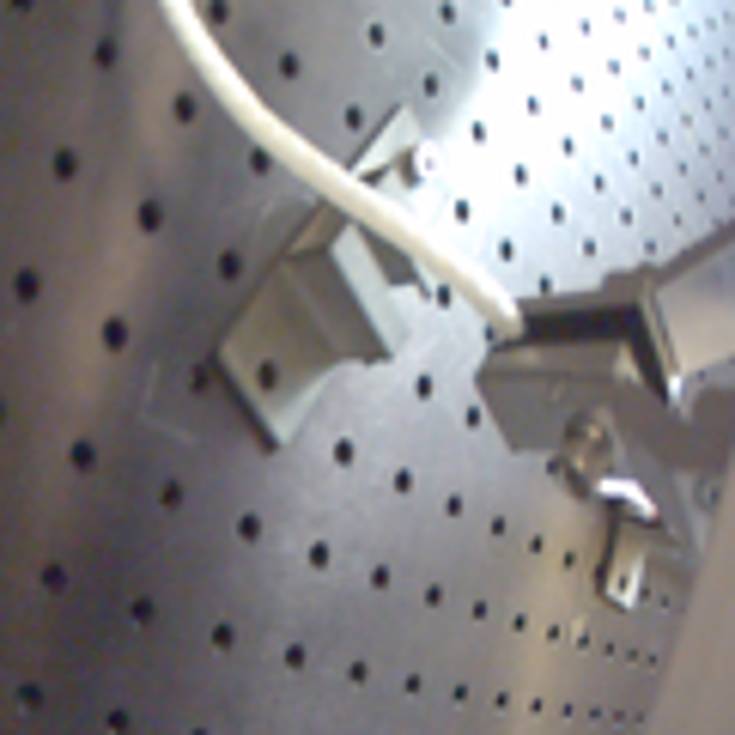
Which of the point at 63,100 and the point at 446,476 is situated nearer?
the point at 63,100

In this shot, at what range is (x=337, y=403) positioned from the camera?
0.628ft

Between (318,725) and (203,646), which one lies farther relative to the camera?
(318,725)

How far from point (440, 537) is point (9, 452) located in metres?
0.140

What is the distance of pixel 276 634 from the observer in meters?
0.180

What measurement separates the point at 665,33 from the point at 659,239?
9.2 cm

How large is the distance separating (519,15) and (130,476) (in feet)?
0.639

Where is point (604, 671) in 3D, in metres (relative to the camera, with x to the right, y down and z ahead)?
(0.114, 0.110, 0.281)

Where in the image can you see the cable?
(343, 173)

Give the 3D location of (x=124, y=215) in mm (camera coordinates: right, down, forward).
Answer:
(-62, -29, 153)

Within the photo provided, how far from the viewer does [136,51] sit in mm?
153

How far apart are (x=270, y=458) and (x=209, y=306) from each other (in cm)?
3.7

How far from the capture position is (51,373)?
0.469 feet

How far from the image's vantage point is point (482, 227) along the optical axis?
22.6 centimetres

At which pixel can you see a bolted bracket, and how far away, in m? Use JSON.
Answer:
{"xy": [312, 324], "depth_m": 0.181}

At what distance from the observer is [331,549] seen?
19.1 centimetres

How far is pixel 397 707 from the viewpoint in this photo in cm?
20.7

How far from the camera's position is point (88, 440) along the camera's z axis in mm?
149

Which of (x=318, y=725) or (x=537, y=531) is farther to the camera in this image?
(x=537, y=531)
